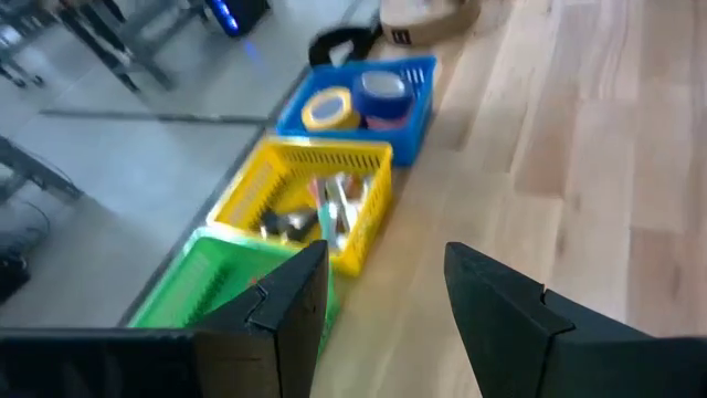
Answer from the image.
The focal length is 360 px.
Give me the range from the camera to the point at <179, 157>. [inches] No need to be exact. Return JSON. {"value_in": 87}
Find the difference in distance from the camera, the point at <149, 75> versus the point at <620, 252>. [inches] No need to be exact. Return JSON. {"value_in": 117}
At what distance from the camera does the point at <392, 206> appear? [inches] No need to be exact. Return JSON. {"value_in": 14}
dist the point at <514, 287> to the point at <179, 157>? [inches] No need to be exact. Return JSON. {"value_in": 96}
